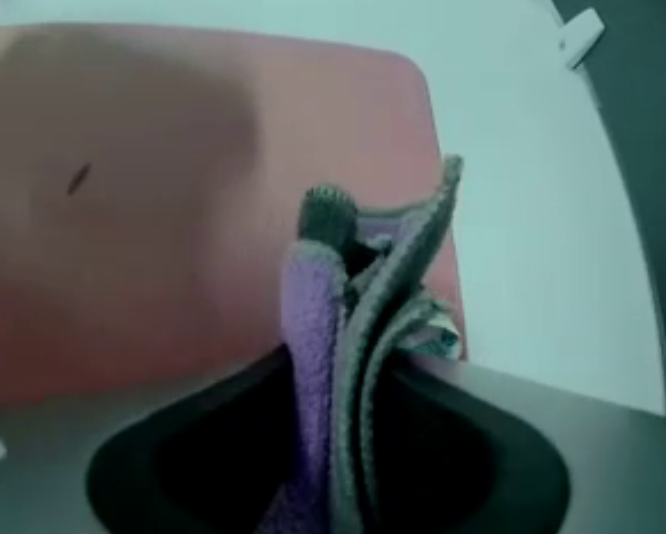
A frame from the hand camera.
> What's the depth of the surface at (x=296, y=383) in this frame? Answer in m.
It's about 0.104 meters away.
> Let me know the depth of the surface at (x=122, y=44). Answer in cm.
About 18.7 centimeters.
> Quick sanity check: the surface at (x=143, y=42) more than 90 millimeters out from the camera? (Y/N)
Y
